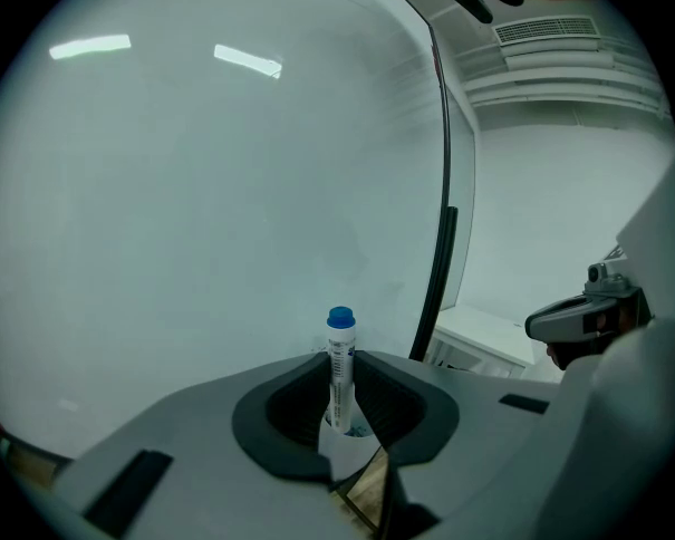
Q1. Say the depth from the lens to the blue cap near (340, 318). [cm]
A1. About 9.2 cm from the camera.

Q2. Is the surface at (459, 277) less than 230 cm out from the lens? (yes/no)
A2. Yes.

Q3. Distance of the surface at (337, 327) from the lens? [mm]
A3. It's roughly 92 mm from the lens.

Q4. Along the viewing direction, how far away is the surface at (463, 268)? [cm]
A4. 124.9 cm or so.

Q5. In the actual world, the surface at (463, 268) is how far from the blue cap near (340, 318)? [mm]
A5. approx 1581 mm

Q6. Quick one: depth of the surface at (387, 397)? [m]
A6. The camera is 0.068 m from the surface at (387, 397).

